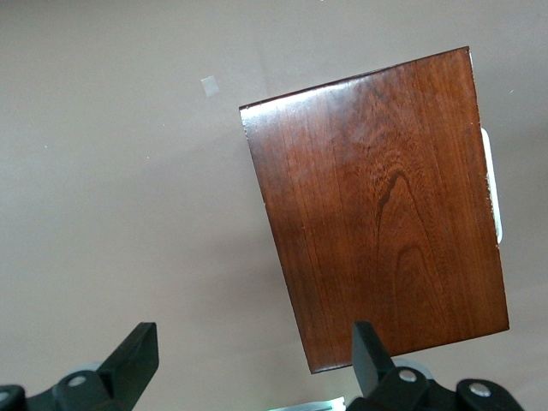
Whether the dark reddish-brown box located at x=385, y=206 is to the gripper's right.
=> Yep
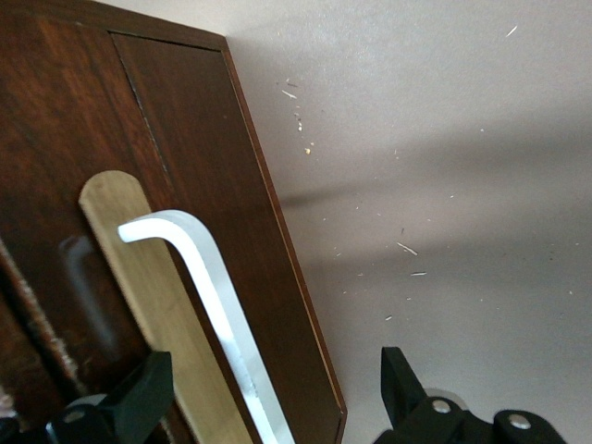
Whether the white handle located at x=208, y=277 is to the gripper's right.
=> Nope
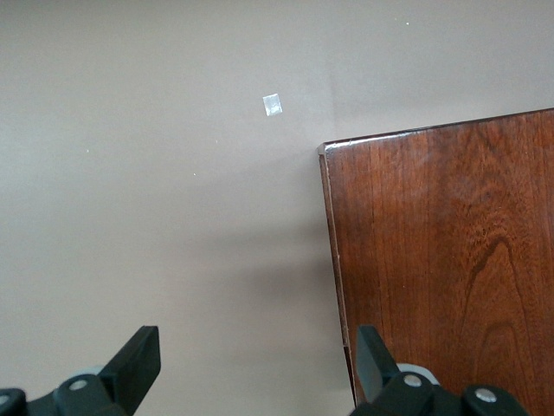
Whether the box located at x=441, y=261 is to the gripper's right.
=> Yep
